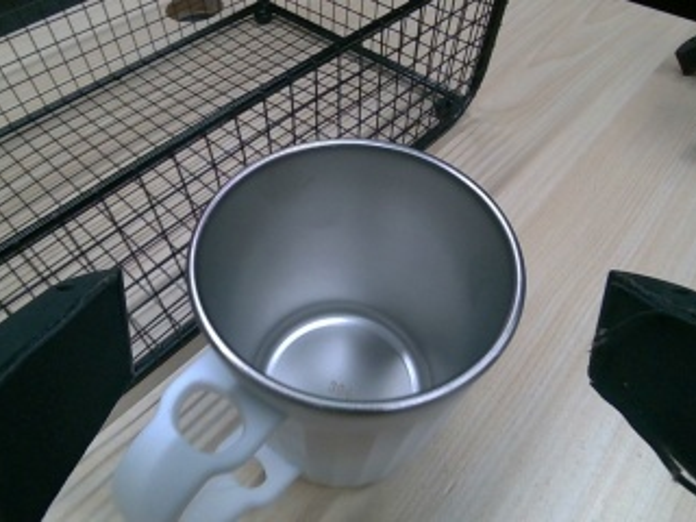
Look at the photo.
closest to lens, the upright steel mug at (351, 316) or the spot at (179, 66): The upright steel mug at (351, 316).
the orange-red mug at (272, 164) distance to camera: Orange-red mug not found.
Distance (the spot at (40, 127), the spot at (564, 29)): 407 millimeters.
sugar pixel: Not in frame.
